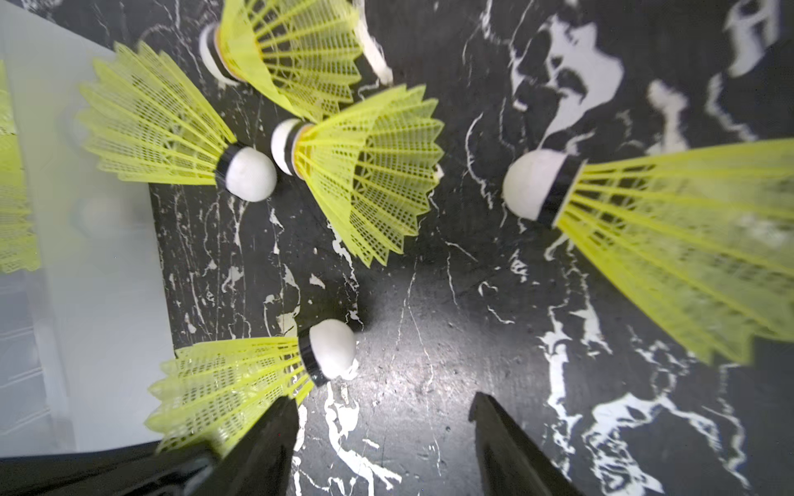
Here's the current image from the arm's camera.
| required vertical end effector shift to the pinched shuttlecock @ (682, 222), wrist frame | 6.0 cm up |
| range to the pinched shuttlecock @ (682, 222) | 7.8 cm |
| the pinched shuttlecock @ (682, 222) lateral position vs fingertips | 8.3 cm right |
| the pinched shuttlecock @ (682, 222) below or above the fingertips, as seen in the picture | above |
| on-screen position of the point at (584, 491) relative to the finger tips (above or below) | below |
